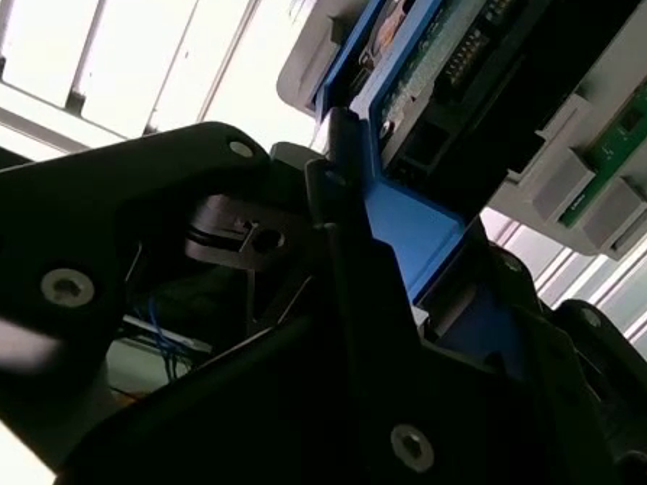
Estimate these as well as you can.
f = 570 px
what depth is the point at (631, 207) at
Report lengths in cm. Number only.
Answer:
28.3
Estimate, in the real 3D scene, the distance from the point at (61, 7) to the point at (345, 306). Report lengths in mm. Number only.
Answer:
251
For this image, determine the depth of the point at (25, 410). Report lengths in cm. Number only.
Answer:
6.6
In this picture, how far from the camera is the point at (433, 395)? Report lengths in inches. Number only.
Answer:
2.9
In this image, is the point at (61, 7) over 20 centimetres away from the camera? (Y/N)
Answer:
Y
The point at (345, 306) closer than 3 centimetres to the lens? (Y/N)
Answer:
N
